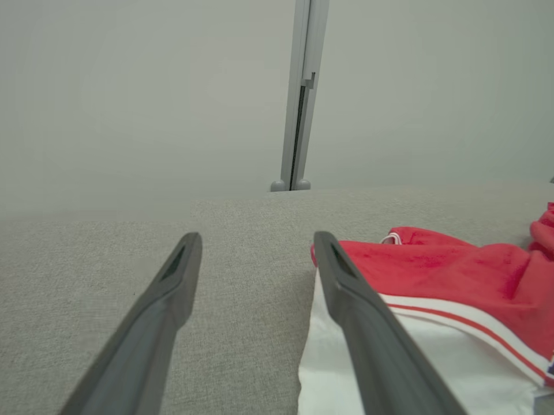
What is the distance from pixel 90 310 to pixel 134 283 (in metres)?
0.038

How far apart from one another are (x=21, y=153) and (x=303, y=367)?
736 millimetres

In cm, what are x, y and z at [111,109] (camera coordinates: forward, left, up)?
(58.9, 35.2, 20.9)

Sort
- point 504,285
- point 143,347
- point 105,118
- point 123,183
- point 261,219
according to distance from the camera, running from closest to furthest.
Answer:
point 143,347
point 504,285
point 261,219
point 105,118
point 123,183

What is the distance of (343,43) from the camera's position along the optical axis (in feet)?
2.113

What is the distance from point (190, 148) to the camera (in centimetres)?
67.2

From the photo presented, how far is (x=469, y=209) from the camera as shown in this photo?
406 millimetres

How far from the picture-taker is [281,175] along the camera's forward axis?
769 mm

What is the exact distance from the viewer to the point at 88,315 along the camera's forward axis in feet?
0.666

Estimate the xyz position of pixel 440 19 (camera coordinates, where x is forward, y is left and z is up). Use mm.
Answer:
(666, -377, 434)

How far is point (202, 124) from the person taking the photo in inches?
25.68

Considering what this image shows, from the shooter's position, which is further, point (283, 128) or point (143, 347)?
point (283, 128)

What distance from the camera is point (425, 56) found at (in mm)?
699

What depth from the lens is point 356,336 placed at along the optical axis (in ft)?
0.237

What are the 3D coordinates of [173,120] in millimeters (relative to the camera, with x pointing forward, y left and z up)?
(632, 233, 196)

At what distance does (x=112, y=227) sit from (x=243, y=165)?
445 mm

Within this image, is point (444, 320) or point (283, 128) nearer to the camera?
point (444, 320)

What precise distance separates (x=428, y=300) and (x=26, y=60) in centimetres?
74.4

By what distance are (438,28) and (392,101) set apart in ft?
0.593

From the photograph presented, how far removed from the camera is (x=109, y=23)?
0.520 metres

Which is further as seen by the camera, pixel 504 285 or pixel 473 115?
pixel 473 115

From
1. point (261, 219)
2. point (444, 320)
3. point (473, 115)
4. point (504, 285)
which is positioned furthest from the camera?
point (473, 115)

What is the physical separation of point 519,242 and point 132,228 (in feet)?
1.457
